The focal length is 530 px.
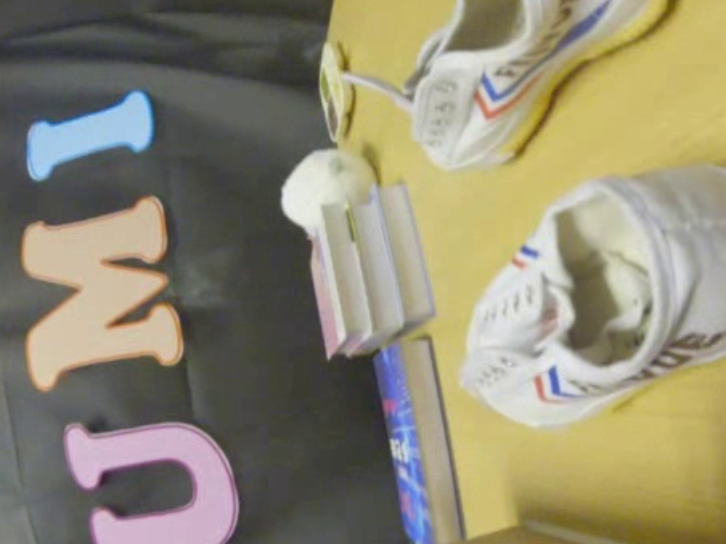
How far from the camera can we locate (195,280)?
96.2 cm

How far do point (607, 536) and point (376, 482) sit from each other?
0.686 metres

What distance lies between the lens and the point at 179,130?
1.054 metres

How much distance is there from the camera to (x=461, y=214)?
425 mm

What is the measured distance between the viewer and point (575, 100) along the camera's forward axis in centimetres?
24.9

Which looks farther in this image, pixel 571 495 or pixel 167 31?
pixel 167 31

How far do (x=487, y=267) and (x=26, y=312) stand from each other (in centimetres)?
91.4

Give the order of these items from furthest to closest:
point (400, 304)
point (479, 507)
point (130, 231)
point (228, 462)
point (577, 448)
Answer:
point (130, 231) → point (228, 462) → point (400, 304) → point (479, 507) → point (577, 448)

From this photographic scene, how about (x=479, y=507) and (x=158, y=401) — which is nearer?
(x=479, y=507)

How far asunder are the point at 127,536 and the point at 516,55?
1.007 metres

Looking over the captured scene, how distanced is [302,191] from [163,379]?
0.489 m

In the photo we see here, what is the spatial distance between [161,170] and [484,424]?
2.912 feet

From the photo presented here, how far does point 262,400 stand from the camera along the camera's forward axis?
0.903 meters

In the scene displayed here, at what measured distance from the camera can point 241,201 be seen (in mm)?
1022

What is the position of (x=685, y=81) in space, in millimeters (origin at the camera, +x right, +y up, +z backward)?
(125, 99, -171)

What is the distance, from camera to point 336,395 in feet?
3.019

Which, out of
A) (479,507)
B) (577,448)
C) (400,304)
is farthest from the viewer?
(400,304)

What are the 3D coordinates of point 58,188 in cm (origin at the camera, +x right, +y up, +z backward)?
(-63.5, 24.7, -99.3)

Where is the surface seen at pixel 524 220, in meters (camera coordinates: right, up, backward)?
(0.101, 0.041, -0.325)

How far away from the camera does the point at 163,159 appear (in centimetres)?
103.6

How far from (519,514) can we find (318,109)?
95.4 centimetres

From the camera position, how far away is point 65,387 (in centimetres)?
86.4
